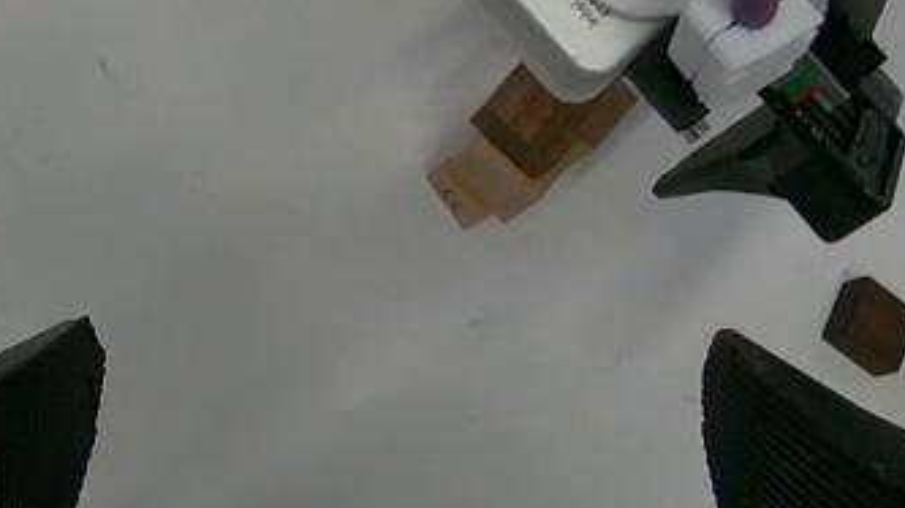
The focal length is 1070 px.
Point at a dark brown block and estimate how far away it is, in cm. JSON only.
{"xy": [871, 324], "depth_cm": 42.9}
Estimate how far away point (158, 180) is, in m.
0.357
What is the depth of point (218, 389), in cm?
34.6
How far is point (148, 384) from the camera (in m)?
0.339
